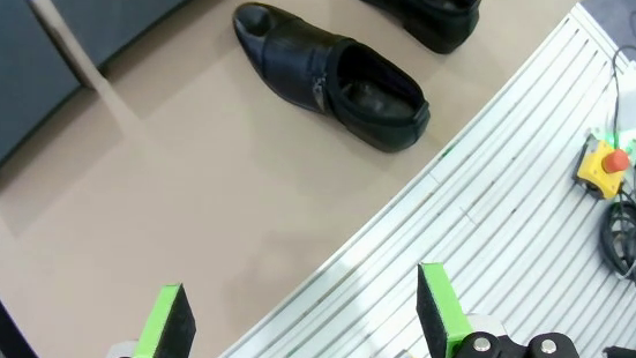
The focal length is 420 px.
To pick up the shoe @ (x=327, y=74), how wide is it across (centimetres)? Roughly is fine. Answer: 9 centimetres
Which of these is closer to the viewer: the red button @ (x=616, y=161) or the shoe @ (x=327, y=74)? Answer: The shoe
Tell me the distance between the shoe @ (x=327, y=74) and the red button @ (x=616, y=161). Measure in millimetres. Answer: 507 millimetres
